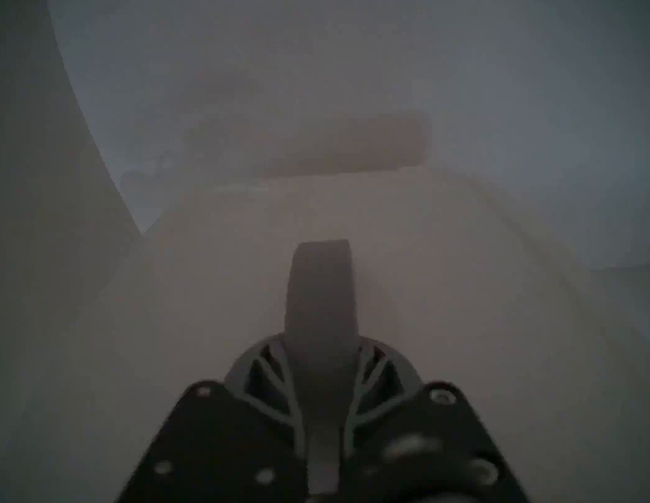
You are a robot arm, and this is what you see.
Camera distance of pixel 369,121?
0.37m.
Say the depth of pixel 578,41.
0.27m.
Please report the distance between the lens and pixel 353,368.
0.09m.
